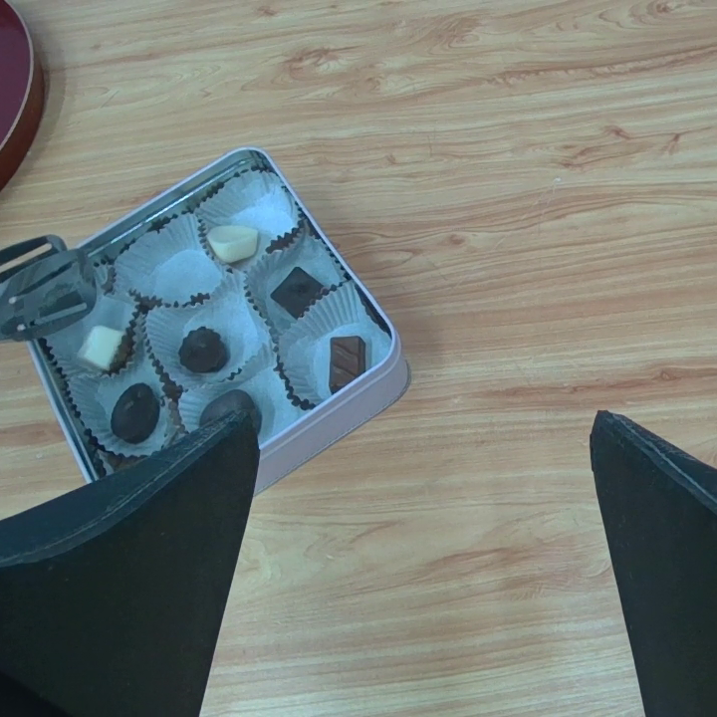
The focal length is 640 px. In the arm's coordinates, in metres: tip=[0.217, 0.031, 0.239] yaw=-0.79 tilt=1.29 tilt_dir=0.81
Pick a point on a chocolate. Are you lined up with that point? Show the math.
Chocolate: pixel (137, 409)
Spot straight below the gripper: (466, 549)
Gap right in the picture ~ -0.198 m
Gap up in the picture ~ 0.083 m
Picture right, in the arm's axes = (cos(yaw), sin(yaw)) = (cos(-0.79), sin(-0.79)) = (0.704, -0.710)
Picture up, in the arm's axes = (-sin(yaw), cos(yaw)) = (0.710, 0.704)
Move = gap right * picture right + gap up * picture up = -0.198 * (0.704, -0.710) + 0.083 * (0.710, 0.704) = (-0.080, 0.199) m
New position = tip + move = (0.217, 0.031) + (-0.080, 0.199) = (0.137, 0.230) m
Length of the move = sqrt((-0.080)**2 + 0.199**2) = 0.214 m
Lined up (within 0.02 m)? 0.214 >= 0.02, so no
